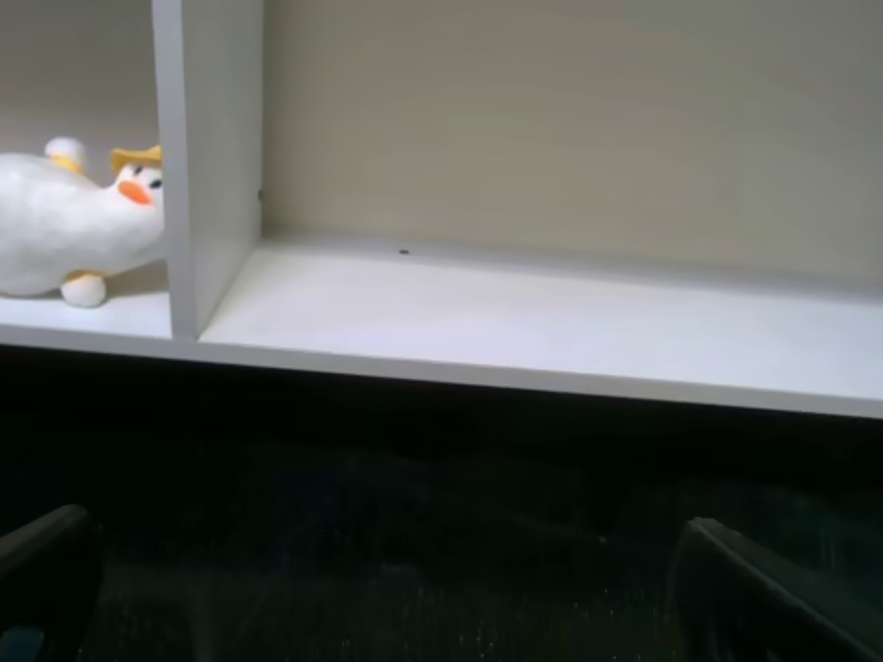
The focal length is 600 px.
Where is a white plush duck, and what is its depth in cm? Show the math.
Position in the image: (56, 232)
Edge pixels: (6, 294), (18, 154)
Apparent span = √((18 − 6)² + (294 − 154)²) = 141 px
Physical span ≈ 7.3 cm
Distance = focal length × physical span / apparent span = 600 × 7.3 / 141 = 31.1 cm
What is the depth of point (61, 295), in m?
0.328
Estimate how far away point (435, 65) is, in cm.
42.6
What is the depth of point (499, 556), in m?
0.318
